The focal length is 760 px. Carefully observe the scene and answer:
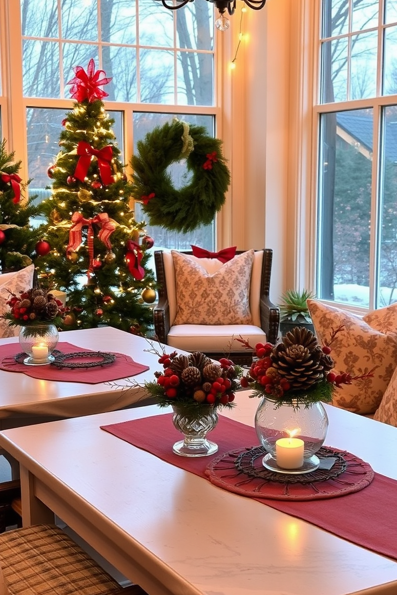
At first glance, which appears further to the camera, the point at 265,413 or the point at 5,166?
the point at 5,166

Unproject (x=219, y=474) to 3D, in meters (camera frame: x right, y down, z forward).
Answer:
(0.05, 0.39, 1.70)

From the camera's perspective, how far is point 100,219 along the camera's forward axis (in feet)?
17.0

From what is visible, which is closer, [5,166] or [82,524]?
[82,524]

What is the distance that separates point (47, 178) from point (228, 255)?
5.01ft

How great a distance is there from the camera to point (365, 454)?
1.86 m

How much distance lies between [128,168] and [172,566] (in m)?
4.75

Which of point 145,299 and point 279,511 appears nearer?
point 279,511

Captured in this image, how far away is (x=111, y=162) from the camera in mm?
5297

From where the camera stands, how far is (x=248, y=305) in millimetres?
5021

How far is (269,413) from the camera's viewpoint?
168 centimetres

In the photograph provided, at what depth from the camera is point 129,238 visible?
17.4ft

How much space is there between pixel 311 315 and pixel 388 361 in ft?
1.06

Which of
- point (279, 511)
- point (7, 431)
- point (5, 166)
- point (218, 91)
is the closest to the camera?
point (279, 511)

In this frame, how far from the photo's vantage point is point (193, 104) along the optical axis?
19.9 feet

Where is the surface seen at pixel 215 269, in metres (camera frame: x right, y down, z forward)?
(0.12, -0.19, 5.15)

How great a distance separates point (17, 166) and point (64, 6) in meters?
1.41

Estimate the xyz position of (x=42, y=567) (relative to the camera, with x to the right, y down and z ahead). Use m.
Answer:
(-0.34, 0.58, 1.67)

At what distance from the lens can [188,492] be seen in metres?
1.62

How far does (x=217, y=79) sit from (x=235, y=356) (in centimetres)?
257

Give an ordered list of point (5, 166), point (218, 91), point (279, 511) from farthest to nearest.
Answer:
point (218, 91), point (5, 166), point (279, 511)

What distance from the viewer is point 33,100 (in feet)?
17.9

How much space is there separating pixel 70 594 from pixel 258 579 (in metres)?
0.50
